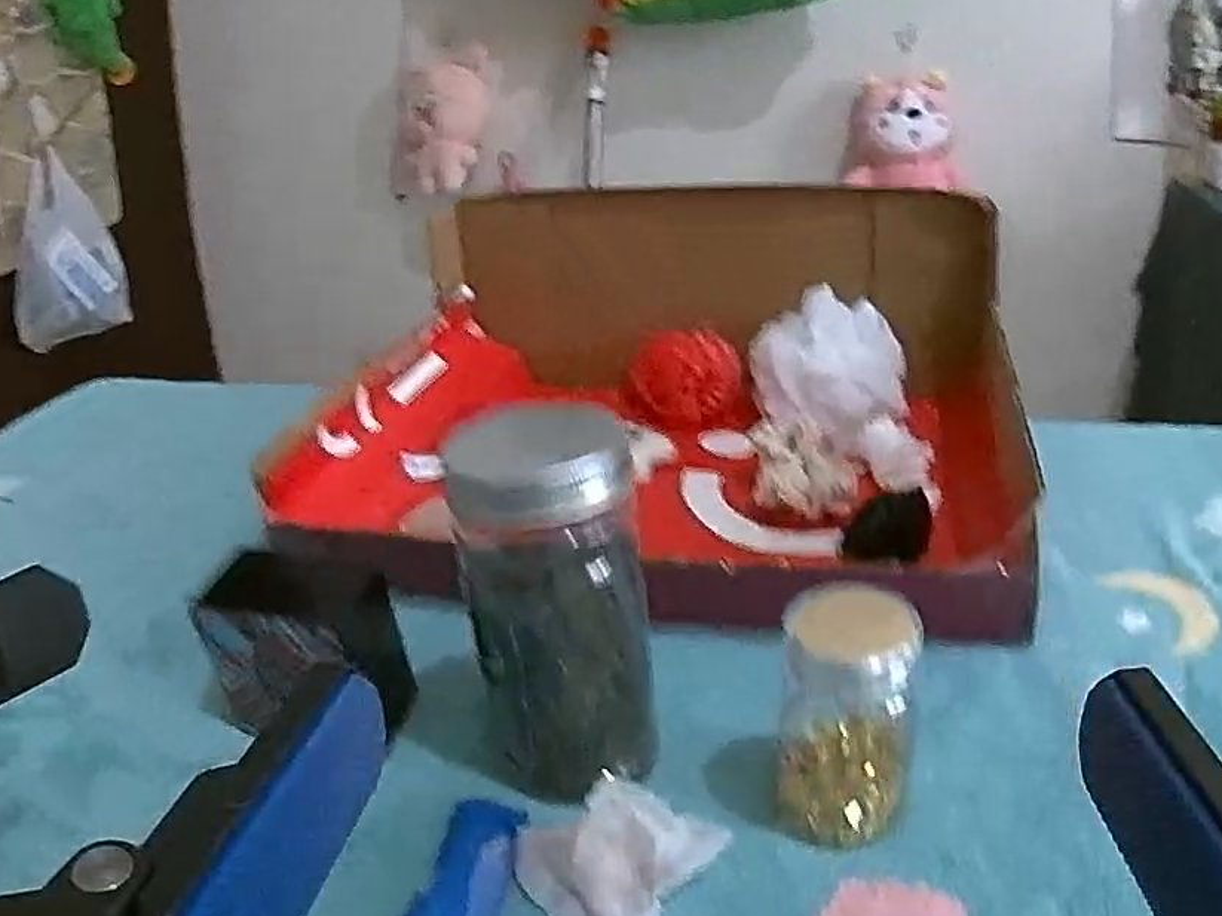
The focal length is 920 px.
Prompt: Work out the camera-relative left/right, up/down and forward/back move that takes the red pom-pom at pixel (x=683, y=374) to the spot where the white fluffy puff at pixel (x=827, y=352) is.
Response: 0.084m to the right, then 0.012m up, then 0.024m back.

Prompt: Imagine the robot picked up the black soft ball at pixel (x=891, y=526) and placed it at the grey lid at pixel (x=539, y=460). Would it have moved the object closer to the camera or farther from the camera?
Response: Closer.

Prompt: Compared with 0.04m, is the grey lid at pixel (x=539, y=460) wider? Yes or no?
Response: Yes.

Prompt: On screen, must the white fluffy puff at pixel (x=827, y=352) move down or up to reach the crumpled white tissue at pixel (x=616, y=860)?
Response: Down.

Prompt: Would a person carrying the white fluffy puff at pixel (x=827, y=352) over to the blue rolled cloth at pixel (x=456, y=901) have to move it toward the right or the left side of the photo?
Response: Left.

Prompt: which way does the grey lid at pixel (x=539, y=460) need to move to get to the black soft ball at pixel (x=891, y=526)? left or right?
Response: Right.

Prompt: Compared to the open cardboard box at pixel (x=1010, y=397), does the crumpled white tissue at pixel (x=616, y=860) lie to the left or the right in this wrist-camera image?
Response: Left.

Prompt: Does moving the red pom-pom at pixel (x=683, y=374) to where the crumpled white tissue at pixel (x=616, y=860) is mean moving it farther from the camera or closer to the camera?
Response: Closer.

